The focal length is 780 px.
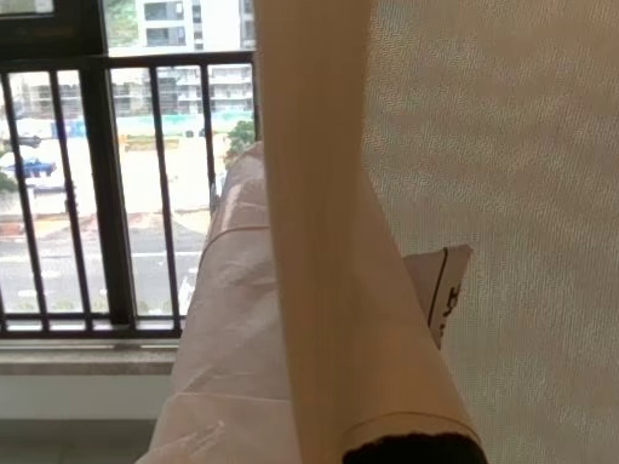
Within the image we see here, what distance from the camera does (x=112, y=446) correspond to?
7.031 ft

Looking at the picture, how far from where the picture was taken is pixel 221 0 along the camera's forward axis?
1.835 m

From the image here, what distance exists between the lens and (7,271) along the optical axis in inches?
81.76

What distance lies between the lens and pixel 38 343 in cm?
211.4

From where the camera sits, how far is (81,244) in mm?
2056

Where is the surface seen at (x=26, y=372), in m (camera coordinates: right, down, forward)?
(-0.776, 0.384, 2.068)

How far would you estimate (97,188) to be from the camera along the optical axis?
1984 mm

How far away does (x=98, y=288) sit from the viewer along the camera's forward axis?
211.7cm

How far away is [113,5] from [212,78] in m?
0.293

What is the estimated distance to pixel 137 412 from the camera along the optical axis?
7.102 feet

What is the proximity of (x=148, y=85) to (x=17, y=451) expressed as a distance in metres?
1.079

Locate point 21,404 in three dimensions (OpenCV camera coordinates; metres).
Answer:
(-0.810, 0.483, 2.124)

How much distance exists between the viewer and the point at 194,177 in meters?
1.990

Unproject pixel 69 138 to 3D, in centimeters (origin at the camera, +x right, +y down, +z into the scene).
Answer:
(-61.0, -23.6, 193.0)
